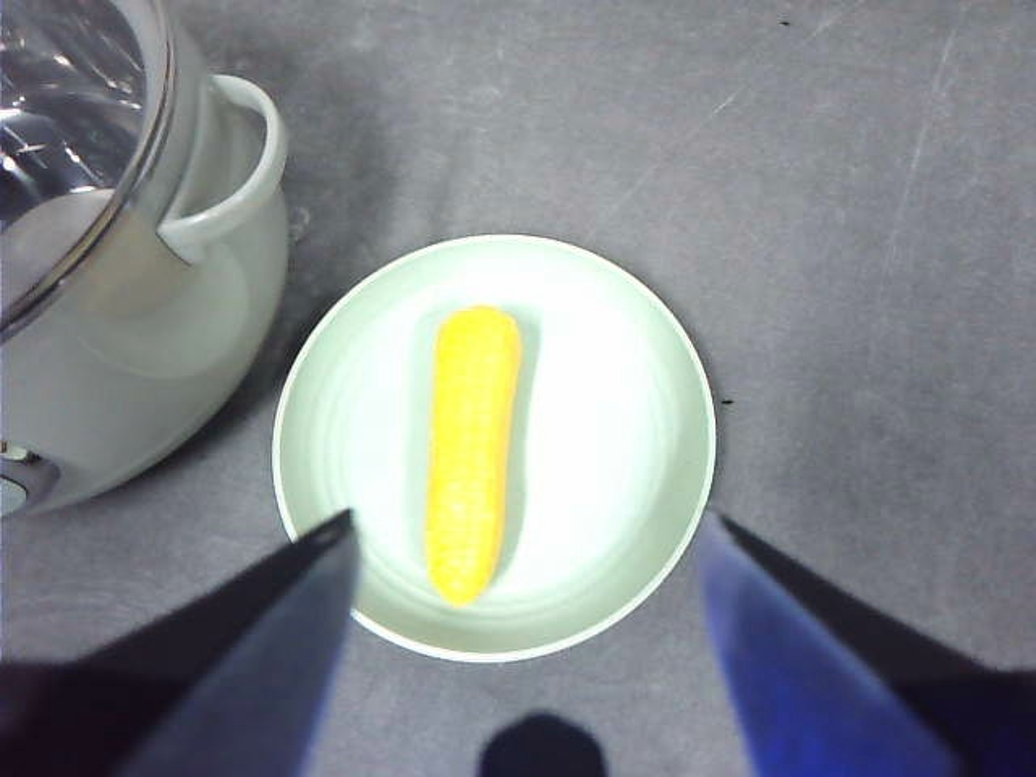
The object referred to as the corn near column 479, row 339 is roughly 13.2 cm long.
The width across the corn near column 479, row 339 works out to 3.2 cm.
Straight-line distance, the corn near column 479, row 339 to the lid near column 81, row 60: 23.6 cm.
